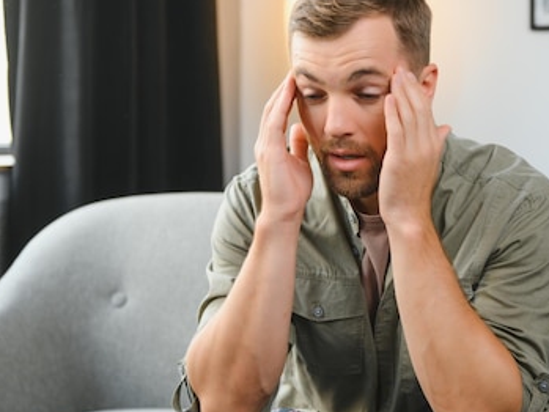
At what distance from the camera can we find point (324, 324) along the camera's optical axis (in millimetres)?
1795

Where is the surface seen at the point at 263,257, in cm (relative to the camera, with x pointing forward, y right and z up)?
(171, -2, -7)

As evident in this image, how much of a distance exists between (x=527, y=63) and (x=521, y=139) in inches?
8.7

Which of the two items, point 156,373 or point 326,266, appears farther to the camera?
point 156,373

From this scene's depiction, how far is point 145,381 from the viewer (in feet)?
8.53

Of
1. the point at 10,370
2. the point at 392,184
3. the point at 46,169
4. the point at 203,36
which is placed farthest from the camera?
the point at 203,36

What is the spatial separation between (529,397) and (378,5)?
580 millimetres

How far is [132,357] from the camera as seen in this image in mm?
2612

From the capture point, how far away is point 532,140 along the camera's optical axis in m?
3.62

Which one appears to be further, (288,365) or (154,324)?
(154,324)

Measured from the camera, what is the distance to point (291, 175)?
1.76 metres

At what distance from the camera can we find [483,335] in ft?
5.09

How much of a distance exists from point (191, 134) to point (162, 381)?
1256 mm

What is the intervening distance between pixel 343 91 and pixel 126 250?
108 centimetres

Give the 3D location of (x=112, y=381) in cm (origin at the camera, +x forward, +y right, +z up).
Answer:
(263, -35, -38)

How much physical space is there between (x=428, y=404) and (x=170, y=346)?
3.10 ft

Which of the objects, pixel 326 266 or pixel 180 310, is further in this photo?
pixel 180 310

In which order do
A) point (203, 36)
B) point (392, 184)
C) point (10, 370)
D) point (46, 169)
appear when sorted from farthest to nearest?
1. point (203, 36)
2. point (46, 169)
3. point (10, 370)
4. point (392, 184)

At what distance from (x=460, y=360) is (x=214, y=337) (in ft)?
1.16

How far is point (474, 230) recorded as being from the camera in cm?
173

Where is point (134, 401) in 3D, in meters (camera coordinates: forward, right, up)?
(2.61, -0.30, -0.42)

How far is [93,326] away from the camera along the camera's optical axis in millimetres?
2658

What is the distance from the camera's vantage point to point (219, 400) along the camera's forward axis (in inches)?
65.5
